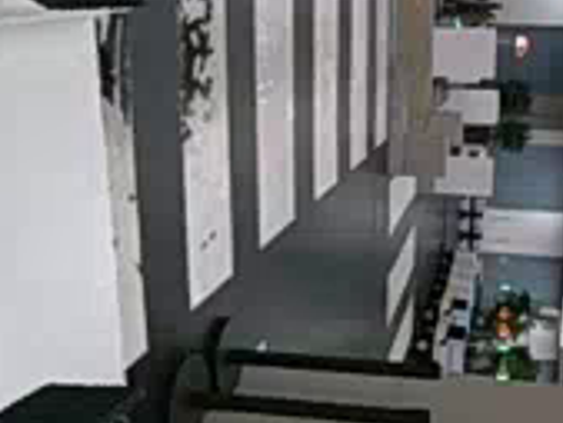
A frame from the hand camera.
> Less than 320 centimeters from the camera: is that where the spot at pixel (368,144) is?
no
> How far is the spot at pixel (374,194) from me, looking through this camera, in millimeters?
6083
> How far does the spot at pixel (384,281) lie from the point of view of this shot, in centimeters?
692.0
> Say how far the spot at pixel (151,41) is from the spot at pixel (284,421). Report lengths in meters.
1.480
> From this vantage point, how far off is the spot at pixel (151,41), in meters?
2.306
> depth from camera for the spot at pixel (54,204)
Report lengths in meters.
0.604
